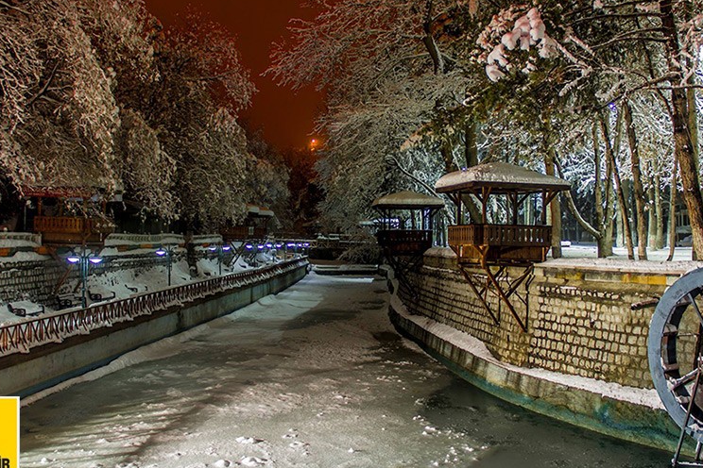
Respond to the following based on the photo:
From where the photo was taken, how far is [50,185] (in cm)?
1576

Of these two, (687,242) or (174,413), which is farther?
(687,242)

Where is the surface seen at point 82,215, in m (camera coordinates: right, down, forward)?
(-8.34, -0.59, 18.67)

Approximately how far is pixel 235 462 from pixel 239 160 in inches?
698

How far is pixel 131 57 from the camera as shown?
60.5ft

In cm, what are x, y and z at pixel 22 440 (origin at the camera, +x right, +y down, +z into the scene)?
(-533, 334, 996)

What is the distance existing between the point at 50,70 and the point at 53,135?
1878mm

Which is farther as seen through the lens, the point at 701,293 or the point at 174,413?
the point at 174,413

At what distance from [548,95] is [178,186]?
16596 mm

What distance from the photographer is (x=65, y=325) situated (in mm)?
13772

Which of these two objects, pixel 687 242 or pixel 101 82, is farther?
pixel 687 242

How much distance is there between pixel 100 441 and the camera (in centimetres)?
993

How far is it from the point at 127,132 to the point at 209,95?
5990mm

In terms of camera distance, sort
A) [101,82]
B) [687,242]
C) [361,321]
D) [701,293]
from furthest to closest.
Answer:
[687,242]
[361,321]
[101,82]
[701,293]

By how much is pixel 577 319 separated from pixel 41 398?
35.4 ft

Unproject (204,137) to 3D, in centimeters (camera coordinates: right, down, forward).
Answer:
(-558, -371, 2251)

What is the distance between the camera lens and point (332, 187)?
28985 millimetres

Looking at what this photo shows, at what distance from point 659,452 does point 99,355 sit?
12.4 meters

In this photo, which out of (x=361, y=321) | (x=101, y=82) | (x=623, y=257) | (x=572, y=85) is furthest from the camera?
(x=361, y=321)

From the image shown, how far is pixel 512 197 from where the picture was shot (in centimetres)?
1479

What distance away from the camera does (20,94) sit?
11.6m

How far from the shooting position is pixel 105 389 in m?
13.2

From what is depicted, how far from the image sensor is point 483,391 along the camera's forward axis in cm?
1306
